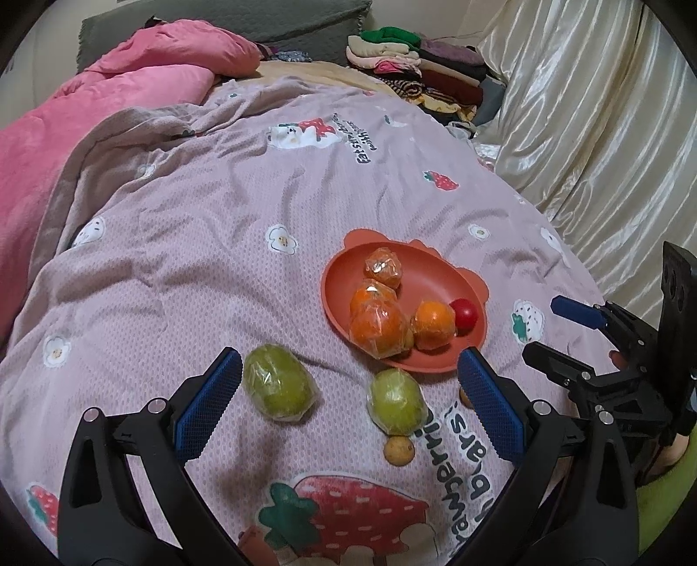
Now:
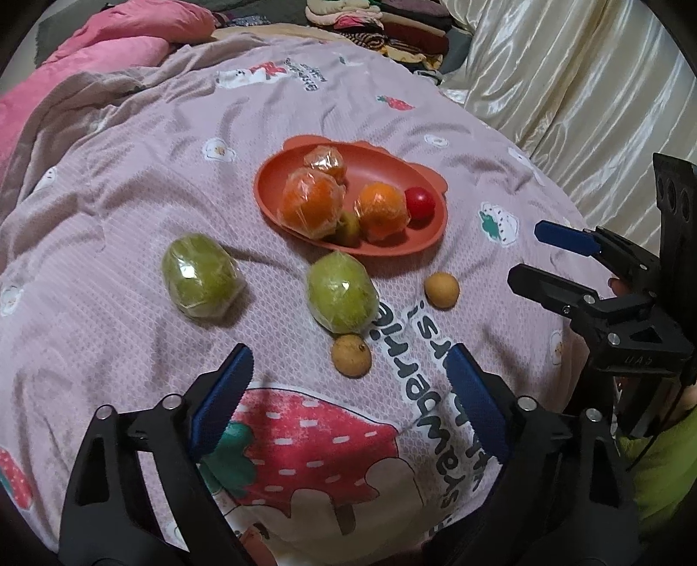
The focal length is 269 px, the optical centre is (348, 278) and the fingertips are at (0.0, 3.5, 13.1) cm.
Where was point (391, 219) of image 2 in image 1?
[442, 338]
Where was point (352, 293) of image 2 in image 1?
[408, 409]
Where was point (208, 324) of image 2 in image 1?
[284, 424]
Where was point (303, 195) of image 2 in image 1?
[377, 328]
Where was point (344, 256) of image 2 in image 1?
[404, 375]
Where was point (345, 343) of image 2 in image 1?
[398, 444]
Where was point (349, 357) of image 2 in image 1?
[400, 455]
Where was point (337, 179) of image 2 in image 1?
[395, 288]
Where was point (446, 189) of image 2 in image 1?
[487, 297]
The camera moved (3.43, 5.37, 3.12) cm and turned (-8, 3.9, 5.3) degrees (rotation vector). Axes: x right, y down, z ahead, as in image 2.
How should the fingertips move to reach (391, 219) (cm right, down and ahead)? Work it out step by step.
Same point in image 1: (442, 338)
Lens distortion: small
Corrected for the turn = (442, 338) rotated by (8, -3.9, -5.3) degrees = (424, 291)
Parallax in y = 291 − 219 = 72 px
Pixels from centre = 291 − 278 = 13 px
Depth = (focal length × move down − pixels from centre × move ahead) / parallax = (269 × 5.37 − 13 × 3.12) / 72 = (1444.53 − 40.56) / 72 = 1403.97 / 72 = 19.5 cm
Right of the camera ≈ 3.2 cm
Down from the camera ≈ -4.4 cm
From the fingertips = (right, down, depth) − fingertips = (3.2, -4.4, 19.5) − (0.0, 3.5, 13.1) = (3.2, -7.9, 6.4) cm
Between the fingers? no
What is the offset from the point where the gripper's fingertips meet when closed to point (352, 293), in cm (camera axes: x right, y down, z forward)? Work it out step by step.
Same point in image 1: (408, 409)
Lens distortion: too large to triangulate
Depth ≈ 14.8 cm
Right of the camera = (x − centre x) × depth / focal length = (352 − 348) × 14.8 / 269 = 0.2 cm
Down from the camera = (y − centre y) × depth / focal length = (293 − 278) × 14.8 / 269 = 0.8 cm
From the fingertips = (right, down, depth) − fingertips = (0.2, 0.8, 14.8) − (0.0, 3.5, 13.1) = (0.2, -2.7, 1.7) cm
Between the fingers? no
